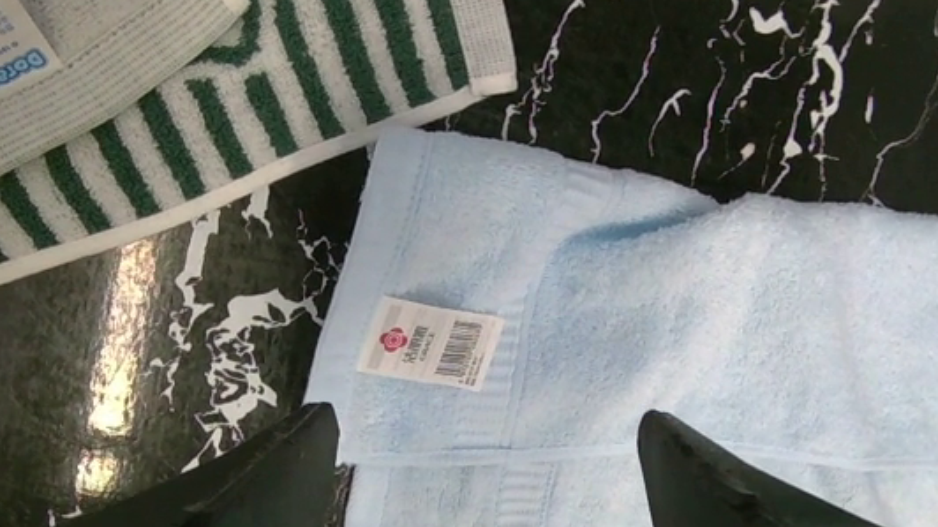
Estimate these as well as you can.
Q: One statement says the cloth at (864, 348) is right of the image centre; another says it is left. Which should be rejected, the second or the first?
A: The second.
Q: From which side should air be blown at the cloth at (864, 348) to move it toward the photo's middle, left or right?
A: Right.
